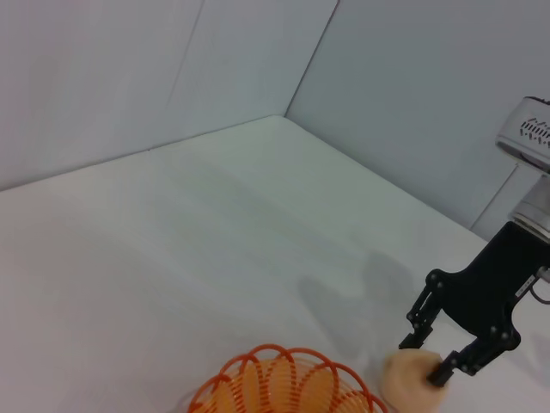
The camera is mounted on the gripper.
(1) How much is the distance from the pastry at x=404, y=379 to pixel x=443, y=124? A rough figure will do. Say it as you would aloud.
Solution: five hundred eleven millimetres
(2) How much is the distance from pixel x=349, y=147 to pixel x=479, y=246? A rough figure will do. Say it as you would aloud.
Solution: two hundred seventy millimetres
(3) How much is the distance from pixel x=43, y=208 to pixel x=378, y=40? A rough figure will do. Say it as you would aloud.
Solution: five hundred ninety-four millimetres
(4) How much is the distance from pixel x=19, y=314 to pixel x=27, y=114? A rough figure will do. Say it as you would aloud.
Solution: one hundred sixty-five millimetres
